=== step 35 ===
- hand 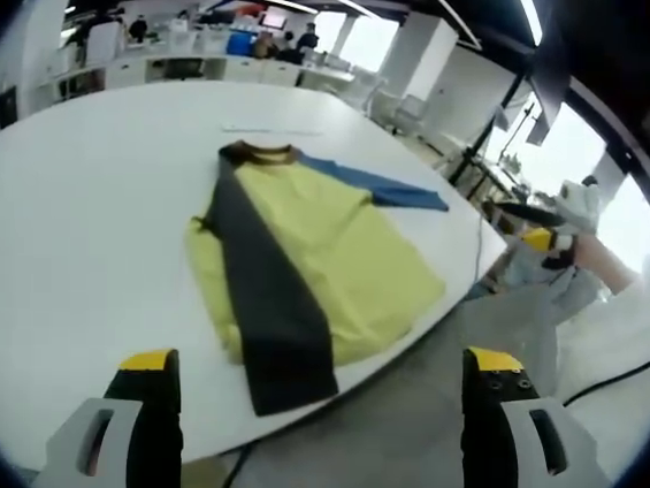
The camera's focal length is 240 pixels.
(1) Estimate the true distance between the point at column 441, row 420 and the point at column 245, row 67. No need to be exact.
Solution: Roughly 2.7 m
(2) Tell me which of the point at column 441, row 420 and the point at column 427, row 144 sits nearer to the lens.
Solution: The point at column 441, row 420
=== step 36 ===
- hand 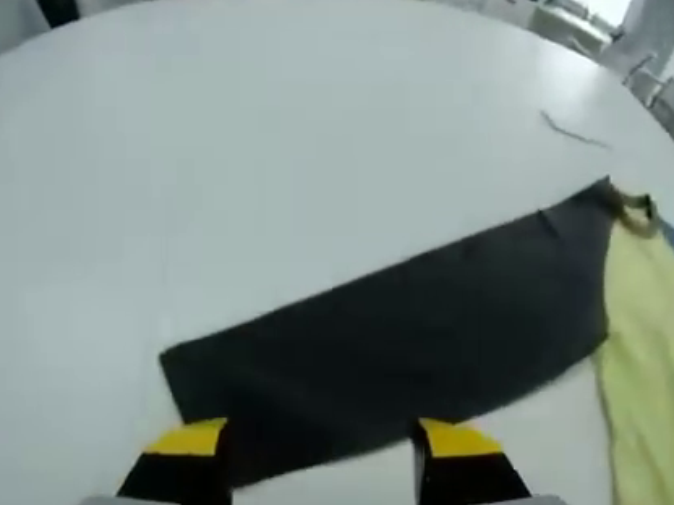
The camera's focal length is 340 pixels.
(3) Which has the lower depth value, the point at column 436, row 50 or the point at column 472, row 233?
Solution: The point at column 472, row 233
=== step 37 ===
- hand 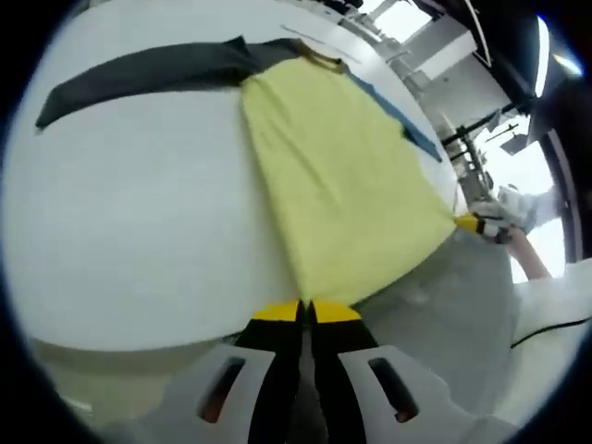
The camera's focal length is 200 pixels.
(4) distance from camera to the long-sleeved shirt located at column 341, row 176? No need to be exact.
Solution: Roughly 0.2 m
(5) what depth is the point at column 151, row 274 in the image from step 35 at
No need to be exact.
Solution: Roughly 0.2 m
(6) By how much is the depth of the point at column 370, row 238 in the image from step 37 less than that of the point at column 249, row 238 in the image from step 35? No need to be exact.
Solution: 0.1 m
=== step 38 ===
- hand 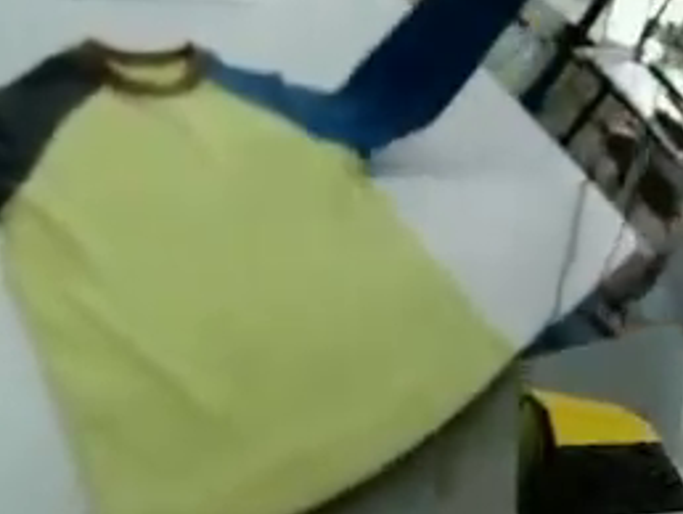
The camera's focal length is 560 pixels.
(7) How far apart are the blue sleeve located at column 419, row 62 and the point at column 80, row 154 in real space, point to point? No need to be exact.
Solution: Roughly 0.4 m
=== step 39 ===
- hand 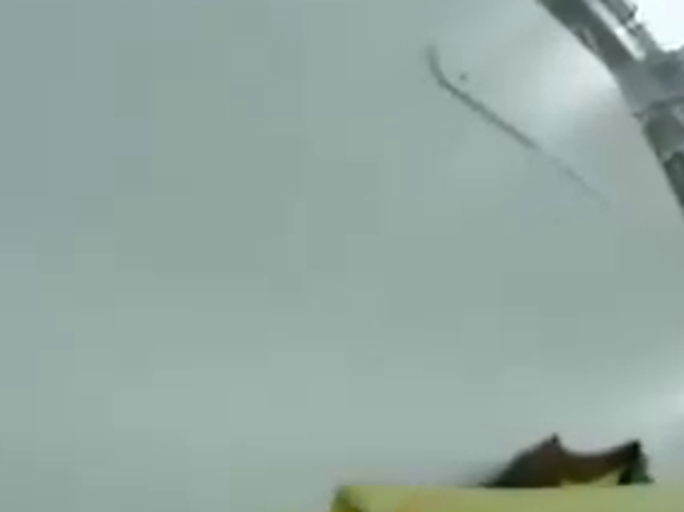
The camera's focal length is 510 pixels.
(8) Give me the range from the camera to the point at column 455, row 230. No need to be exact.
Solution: Roughly 0.3 m
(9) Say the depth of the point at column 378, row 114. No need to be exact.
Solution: Roughly 0.3 m
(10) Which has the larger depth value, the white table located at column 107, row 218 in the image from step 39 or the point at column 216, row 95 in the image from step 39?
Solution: The point at column 216, row 95 in the image from step 39
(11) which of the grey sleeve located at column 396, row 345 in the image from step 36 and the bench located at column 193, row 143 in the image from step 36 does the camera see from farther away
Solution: The bench
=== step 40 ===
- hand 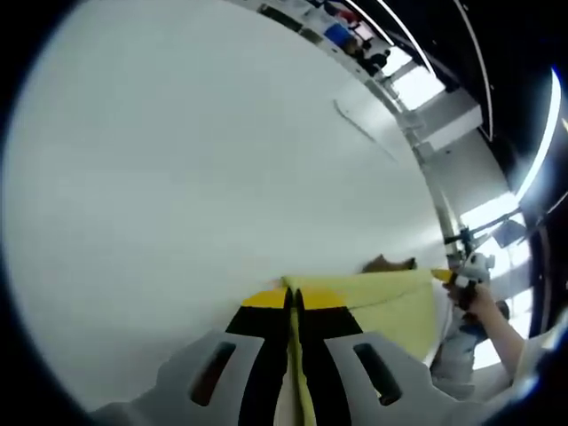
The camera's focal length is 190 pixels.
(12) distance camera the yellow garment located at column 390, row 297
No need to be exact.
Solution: Roughly 0.2 m
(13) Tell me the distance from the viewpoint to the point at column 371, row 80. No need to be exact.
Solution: Roughly 1.9 m
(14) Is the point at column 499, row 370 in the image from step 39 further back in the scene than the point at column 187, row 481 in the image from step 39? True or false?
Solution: True
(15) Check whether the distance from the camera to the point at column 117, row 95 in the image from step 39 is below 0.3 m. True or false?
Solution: True
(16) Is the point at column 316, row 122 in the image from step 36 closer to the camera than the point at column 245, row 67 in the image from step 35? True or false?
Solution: True
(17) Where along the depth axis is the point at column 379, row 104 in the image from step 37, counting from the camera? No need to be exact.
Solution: Roughly 0.4 m
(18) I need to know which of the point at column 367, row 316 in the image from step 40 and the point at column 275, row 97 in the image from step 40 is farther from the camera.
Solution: The point at column 275, row 97 in the image from step 40
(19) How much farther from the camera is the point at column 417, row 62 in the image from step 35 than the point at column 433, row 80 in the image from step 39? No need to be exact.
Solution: 2.8 m
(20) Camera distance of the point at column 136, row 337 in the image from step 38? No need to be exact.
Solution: Roughly 0.3 m
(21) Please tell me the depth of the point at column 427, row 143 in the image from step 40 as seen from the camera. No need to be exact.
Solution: Roughly 2.8 m
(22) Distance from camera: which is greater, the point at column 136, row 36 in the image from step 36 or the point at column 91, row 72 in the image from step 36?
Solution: The point at column 136, row 36 in the image from step 36
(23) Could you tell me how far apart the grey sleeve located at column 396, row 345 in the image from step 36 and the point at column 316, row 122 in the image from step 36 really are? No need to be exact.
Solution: Roughly 0.2 m
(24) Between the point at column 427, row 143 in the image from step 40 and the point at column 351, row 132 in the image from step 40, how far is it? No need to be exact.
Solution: Roughly 3.8 m
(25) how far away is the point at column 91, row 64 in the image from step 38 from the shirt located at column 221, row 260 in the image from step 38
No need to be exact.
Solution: Roughly 0.2 m
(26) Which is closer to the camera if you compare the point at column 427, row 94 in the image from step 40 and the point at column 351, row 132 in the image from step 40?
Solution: The point at column 351, row 132 in the image from step 40
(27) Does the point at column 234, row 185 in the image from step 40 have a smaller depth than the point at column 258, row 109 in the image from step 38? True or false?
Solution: True
